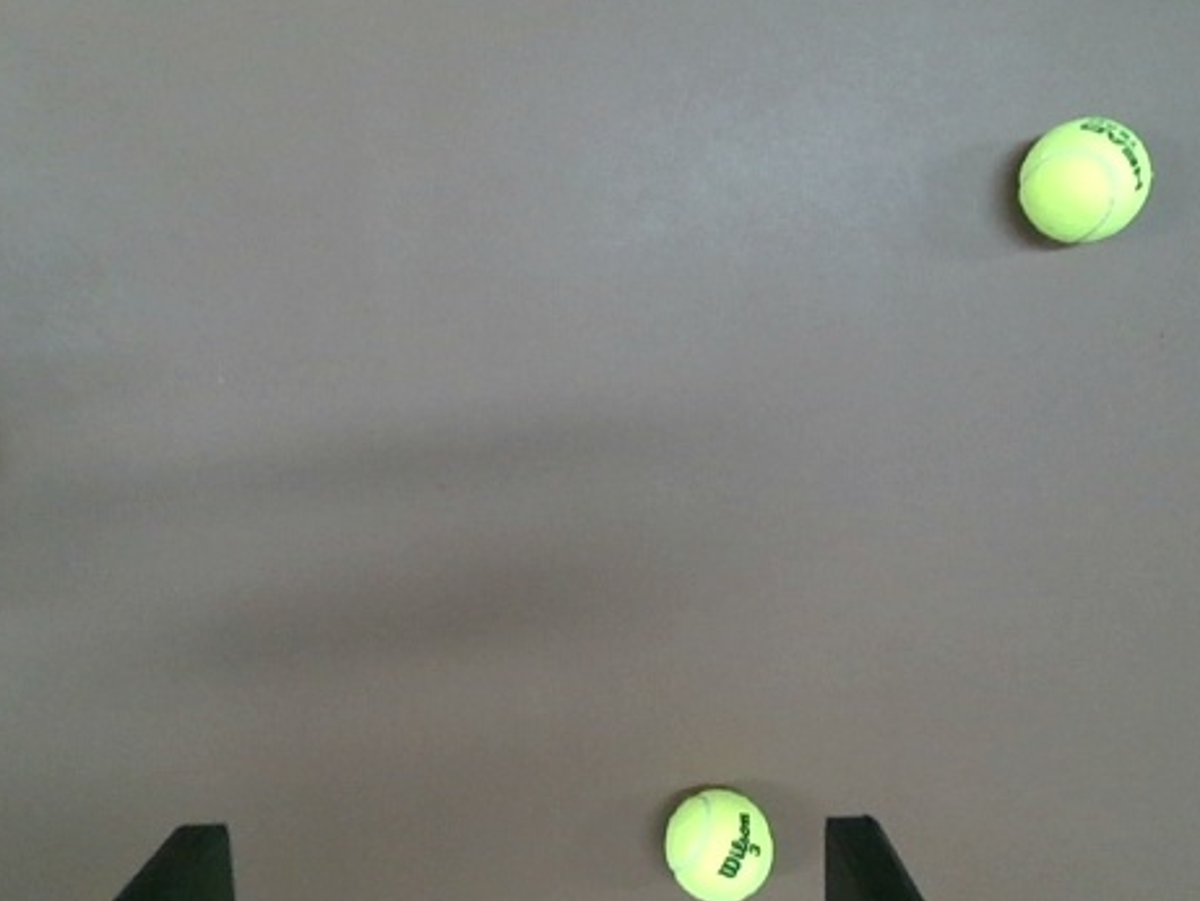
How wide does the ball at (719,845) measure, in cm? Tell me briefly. From the image, the width of the ball at (719,845) is estimated at 6.9 centimeters.
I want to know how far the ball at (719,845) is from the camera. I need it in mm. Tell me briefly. The range from the camera to the ball at (719,845) is 619 millimeters.
